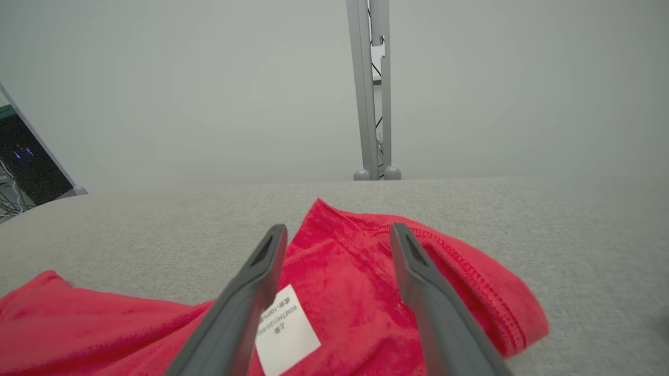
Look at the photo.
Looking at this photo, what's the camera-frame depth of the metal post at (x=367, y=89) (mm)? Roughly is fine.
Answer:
519
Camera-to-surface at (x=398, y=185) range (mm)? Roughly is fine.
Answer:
304
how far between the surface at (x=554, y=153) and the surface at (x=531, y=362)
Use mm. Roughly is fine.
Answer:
554
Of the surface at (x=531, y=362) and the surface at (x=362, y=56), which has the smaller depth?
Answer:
surface at (x=531, y=362)
